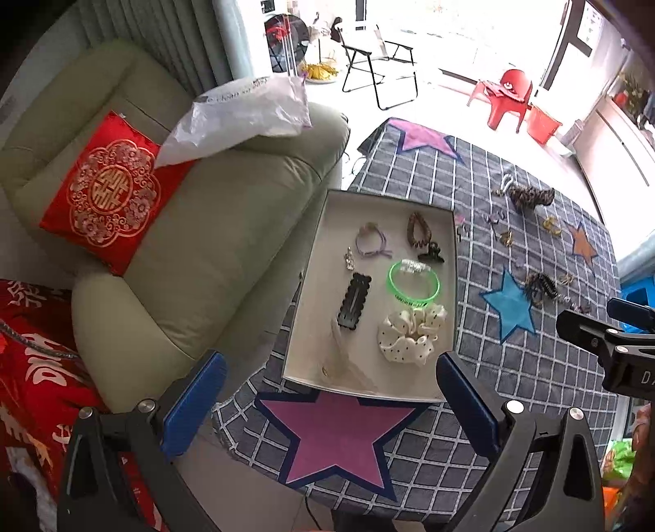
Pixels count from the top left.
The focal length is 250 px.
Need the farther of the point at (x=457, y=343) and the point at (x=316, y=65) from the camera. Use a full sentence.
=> Between the point at (x=457, y=343) and the point at (x=316, y=65), the object deeper in the scene is the point at (x=316, y=65).
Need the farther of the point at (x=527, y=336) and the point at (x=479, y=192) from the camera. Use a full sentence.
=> Between the point at (x=527, y=336) and the point at (x=479, y=192), the object deeper in the scene is the point at (x=479, y=192).
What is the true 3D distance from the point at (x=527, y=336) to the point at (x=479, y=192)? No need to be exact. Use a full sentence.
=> A string stretched from the point at (x=527, y=336) to the point at (x=479, y=192) would measure 29 cm.
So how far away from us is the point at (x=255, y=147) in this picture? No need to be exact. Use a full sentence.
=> The distance between the lens and the point at (x=255, y=147) is 59 cm.
